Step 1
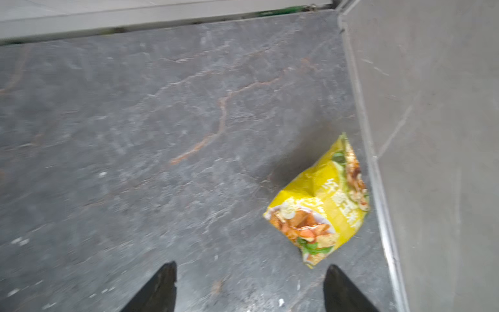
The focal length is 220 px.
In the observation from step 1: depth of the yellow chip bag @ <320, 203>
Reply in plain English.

I'd say 26.8 cm.

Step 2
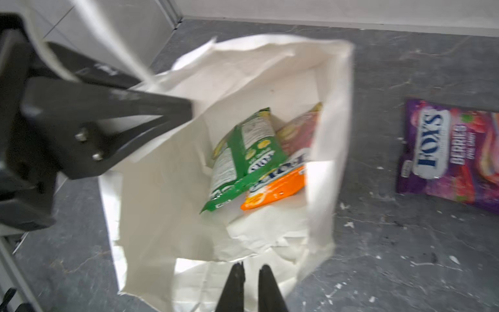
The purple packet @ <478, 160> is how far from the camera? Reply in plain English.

Roughly 25.3 cm from the viewpoint.

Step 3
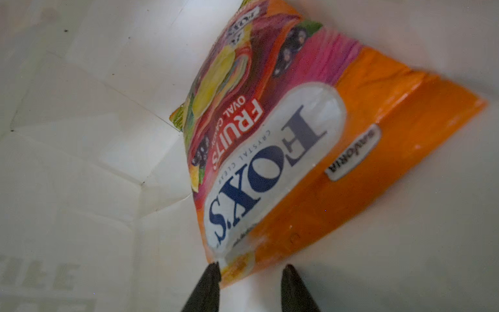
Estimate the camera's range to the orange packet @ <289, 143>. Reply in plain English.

The depth is 8.4 cm.

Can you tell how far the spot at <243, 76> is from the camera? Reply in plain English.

That's 10.9 cm.

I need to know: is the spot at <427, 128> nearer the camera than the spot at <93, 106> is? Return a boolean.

True

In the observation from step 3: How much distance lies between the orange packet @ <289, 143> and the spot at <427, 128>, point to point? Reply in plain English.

~4.3 cm

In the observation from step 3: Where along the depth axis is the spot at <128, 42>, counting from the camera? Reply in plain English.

It's 15.4 cm away.

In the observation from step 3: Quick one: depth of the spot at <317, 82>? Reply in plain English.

Roughly 8.1 cm from the viewpoint.

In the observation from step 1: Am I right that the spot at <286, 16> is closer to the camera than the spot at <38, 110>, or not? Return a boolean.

False

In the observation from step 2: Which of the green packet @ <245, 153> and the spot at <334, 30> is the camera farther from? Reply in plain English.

The spot at <334, 30> sits farther back.

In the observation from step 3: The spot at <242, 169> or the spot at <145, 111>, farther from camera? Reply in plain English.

The spot at <145, 111> is the farther one.

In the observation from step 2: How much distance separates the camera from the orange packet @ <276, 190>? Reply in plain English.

That's 25.5 cm.

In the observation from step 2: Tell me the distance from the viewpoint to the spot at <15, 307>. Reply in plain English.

It's 41.8 cm away.

